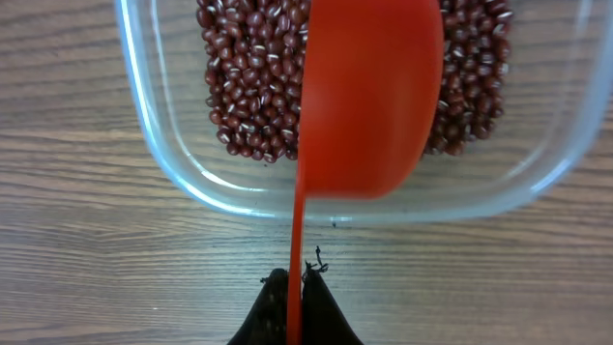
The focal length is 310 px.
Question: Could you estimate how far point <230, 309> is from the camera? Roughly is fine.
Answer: 24cm

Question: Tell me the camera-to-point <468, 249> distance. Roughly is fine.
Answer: 21cm

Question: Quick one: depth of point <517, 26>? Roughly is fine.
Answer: 16cm

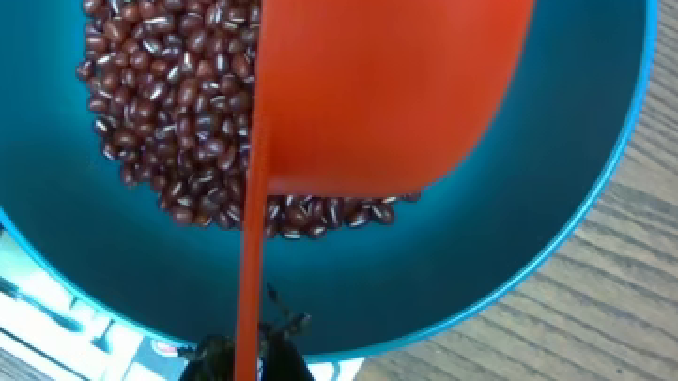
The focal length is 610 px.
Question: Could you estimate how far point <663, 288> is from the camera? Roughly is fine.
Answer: 25cm

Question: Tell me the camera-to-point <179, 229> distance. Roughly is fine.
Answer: 18cm

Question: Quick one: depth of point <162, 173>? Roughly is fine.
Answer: 18cm

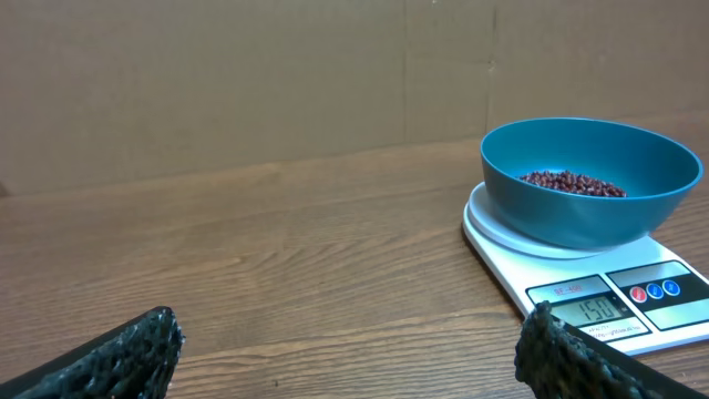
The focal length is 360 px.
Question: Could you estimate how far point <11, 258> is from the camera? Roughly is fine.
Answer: 43cm

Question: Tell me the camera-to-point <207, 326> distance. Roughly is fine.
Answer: 31cm

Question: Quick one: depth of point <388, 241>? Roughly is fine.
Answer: 39cm

